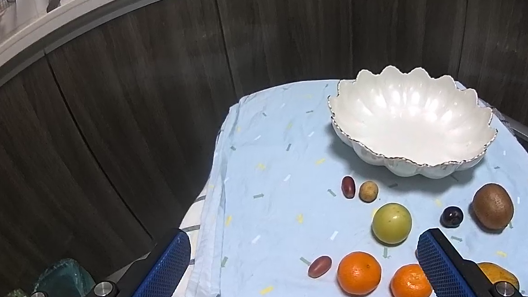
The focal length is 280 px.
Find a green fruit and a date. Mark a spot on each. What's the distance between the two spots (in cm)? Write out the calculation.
Green fruit: pixel (392, 224), depth ≈ 29.3 cm
Date: pixel (320, 266), depth ≈ 28.6 cm
Gap across the image ≈ 9.2 cm
Depth gap = 29.3 − 28.6 = 0.7 cm
Total distance = √(gap across the image² + depth gap²) = √(9.2² + 0.7²) = 9.2 cm
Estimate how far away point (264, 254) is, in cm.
31.2
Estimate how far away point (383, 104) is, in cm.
51.7
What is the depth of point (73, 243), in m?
0.523
